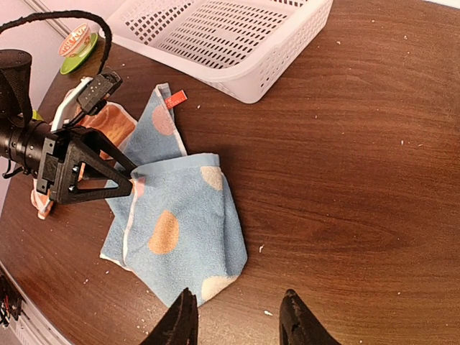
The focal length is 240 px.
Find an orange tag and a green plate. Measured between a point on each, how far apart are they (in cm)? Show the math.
Orange tag: at (180, 97), depth ≈ 33.6 cm
Green plate: at (70, 64), depth ≈ 53.1 cm
Difference in the image plane ≈ 42.4 cm
Depth difference = 53.1 − 33.6 = 19.5 cm
Distance = √(difference in the image plane² + depth difference²) = √(42.4² + 19.5²) = 46.7 cm
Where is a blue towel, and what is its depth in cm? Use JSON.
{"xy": [175, 233], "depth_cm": 23.6}
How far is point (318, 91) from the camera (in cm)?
28.1
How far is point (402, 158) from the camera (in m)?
0.222
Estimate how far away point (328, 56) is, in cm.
29.4
